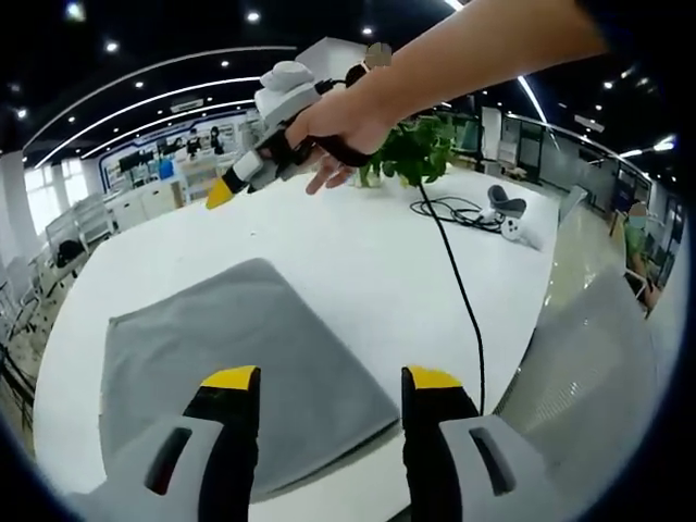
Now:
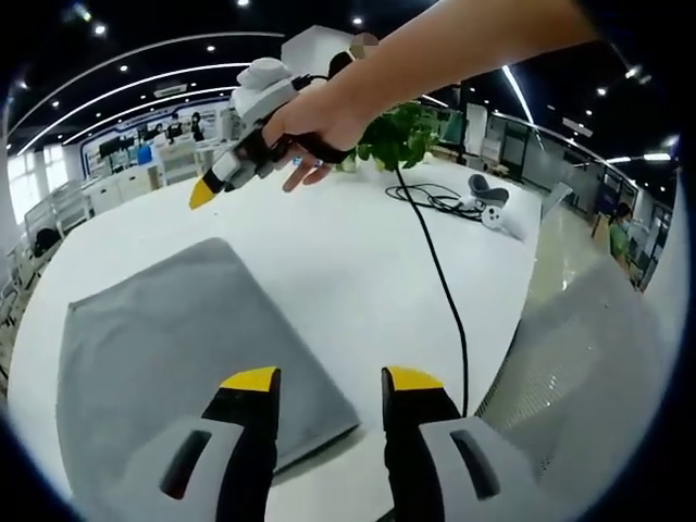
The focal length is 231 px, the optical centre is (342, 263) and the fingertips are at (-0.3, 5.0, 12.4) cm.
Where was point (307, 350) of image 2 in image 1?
[352, 360]
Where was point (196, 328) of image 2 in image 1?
[248, 342]
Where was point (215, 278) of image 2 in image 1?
[261, 295]
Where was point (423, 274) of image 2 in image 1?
[447, 288]
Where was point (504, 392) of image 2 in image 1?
[521, 393]
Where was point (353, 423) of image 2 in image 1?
[392, 420]
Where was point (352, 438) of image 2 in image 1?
[391, 433]
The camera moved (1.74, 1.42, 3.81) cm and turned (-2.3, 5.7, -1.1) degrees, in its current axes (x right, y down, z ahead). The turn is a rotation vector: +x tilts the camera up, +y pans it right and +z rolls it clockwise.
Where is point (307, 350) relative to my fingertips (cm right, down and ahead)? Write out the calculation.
In image 1: (352, 360)
Lens distortion: too large to triangulate
Estimated depth ≈ 20.3 cm
Right of the camera ≈ -3.3 cm
Down from the camera ≈ 8.1 cm
From the fingertips = (right, down, depth) − fingertips = (-3.3, 8.1, 20.3) − (-0.3, 5.0, 12.4) = (-3.0, 3.1, 7.9) cm
If I closed now, would that point be between the fingertips? no
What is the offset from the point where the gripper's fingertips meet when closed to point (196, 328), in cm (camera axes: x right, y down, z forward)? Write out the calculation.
In image 1: (248, 342)
Lens distortion: too large to triangulate
Estimated depth ≈ 21.1 cm
Right of the camera ≈ -16.2 cm
Down from the camera ≈ 7.2 cm
From the fingertips = (right, down, depth) − fingertips = (-16.2, 7.2, 21.1) − (-0.3, 5.0, 12.4) = (-15.9, 2.2, 8.7) cm
If I closed now, would that point be between the fingertips? no
